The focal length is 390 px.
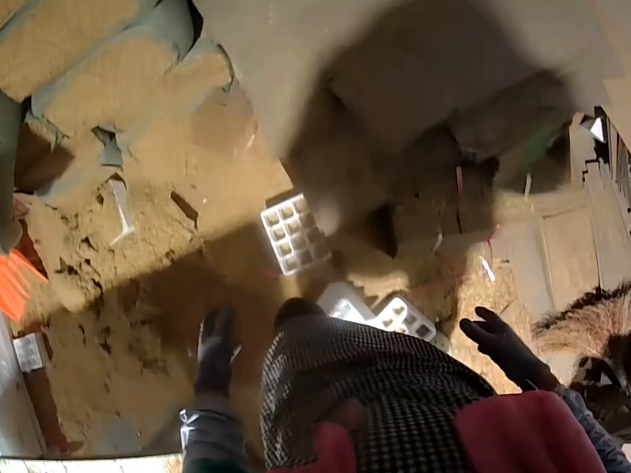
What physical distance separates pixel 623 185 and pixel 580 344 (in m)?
0.538

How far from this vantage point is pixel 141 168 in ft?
5.217

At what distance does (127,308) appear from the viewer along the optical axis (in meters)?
1.535

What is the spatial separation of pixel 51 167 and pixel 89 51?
0.763 metres

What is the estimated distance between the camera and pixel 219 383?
1.726ft

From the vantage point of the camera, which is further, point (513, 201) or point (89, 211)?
point (89, 211)

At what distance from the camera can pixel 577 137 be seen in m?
1.073

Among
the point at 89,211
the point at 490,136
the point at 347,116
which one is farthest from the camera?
the point at 89,211

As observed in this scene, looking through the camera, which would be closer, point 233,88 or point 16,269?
point 233,88

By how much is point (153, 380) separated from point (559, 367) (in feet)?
5.391

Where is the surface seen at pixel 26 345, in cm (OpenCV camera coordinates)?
(-161.4, 60.5, 164.1)

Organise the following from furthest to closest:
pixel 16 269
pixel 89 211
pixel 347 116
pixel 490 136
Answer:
1. pixel 16 269
2. pixel 89 211
3. pixel 347 116
4. pixel 490 136

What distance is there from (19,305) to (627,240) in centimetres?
304.1

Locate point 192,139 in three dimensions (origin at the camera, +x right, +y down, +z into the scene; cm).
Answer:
(-49.4, -38.6, 145.5)

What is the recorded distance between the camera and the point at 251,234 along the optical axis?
145.7 cm

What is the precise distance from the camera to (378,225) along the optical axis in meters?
1.198

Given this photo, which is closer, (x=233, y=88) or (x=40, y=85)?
(x=40, y=85)

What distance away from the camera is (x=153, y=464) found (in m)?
0.671

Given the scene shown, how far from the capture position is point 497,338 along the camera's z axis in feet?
1.603

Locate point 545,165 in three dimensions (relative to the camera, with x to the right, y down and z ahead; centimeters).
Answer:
(59.2, -18.3, 85.8)

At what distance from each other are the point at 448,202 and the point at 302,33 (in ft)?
1.954

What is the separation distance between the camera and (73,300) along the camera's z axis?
1578 mm

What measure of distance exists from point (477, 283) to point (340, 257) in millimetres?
483
